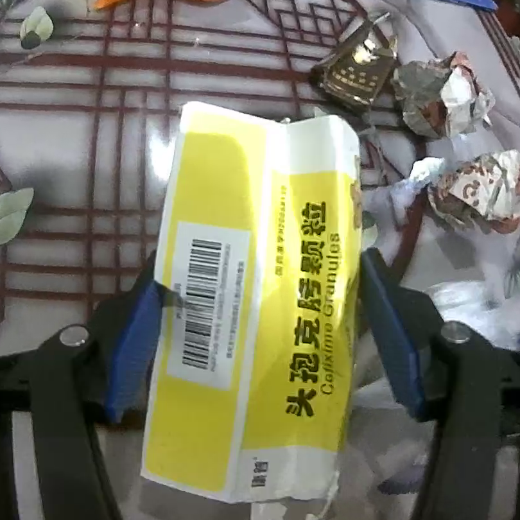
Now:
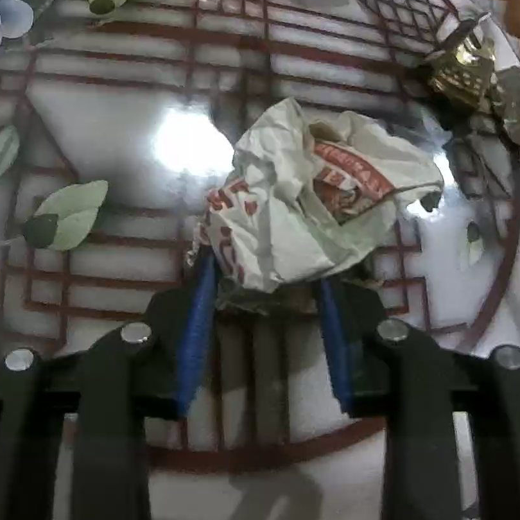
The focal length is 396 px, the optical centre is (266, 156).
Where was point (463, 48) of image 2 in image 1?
[362, 48]
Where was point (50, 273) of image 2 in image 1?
out of view
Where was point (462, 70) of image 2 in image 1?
[358, 70]
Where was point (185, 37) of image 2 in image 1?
[99, 64]
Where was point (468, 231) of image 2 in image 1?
[362, 219]
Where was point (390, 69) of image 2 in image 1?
[285, 75]
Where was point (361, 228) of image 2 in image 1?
moved
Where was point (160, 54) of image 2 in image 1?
[78, 80]
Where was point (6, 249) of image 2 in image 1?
out of view
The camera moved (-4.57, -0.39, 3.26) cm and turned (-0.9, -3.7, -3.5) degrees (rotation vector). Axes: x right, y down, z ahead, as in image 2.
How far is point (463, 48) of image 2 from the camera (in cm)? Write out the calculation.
Same point in image 1: (362, 48)
Lens distortion: too large to triangulate
Depth ≈ 25.8 cm
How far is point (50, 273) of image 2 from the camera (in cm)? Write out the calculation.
Same point in image 1: out of view, so can't triangulate
Depth ≈ 14.1 cm
